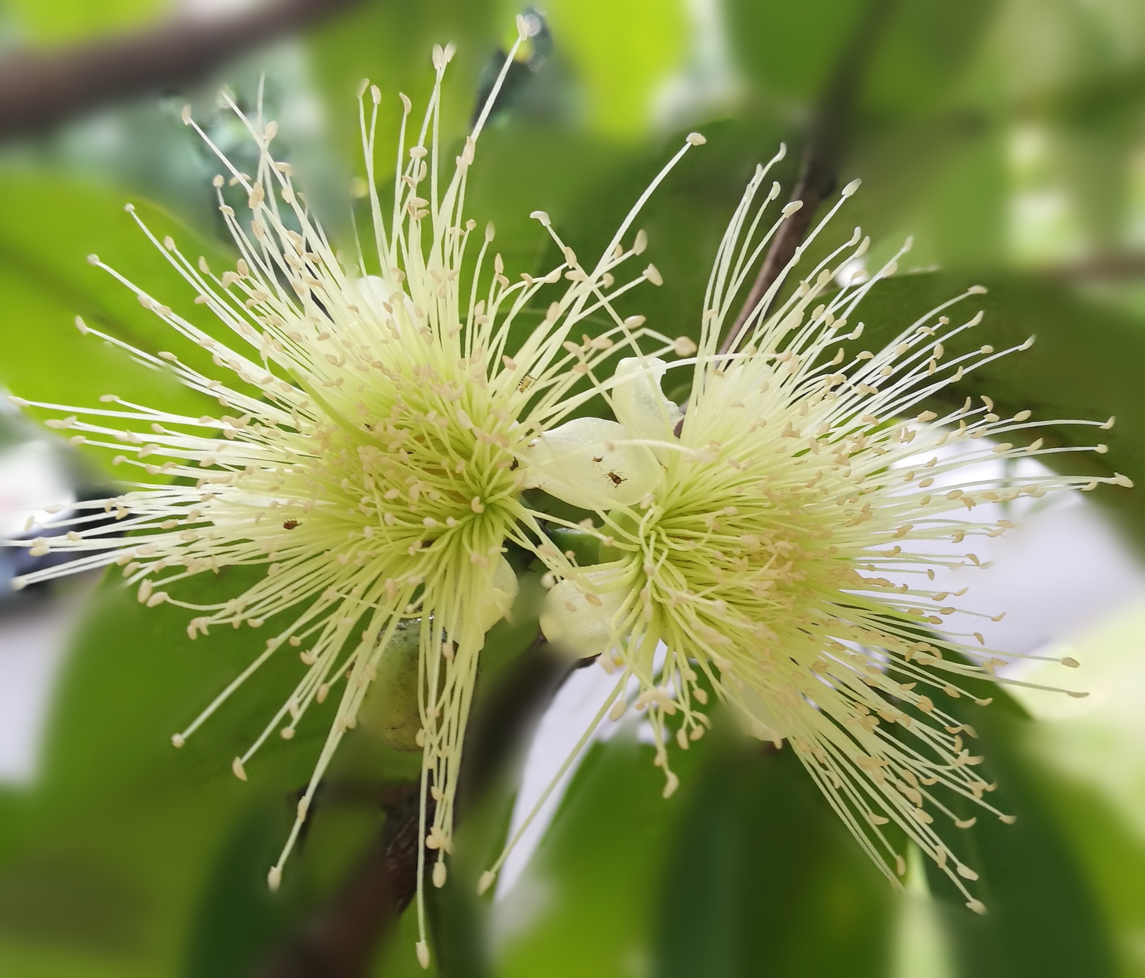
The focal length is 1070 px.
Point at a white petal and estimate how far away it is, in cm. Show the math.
Position in the image: (592, 465)
Opposite edges: (529, 456), (662, 474)
Size in the image = √((662 - 529)² + (474 - 456)²) = 134 px
True size ≈ 1.2 cm
Distance = focal length · true size / size in the image = 1070 · 1.2 / 134 = 9.6 cm
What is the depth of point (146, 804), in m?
0.12
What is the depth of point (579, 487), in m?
0.09
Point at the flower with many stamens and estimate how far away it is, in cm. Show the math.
Position in the image: (802, 545)
Opposite edges: (756, 173), (893, 877)
Size in the image = √((893 - 756)² + (877 - 173)²) = 717 px
True size ≈ 6.9 cm
Distance = focal length · true size / size in the image = 1070 · 6.9 / 717 = 10.3 cm
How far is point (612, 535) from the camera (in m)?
0.10
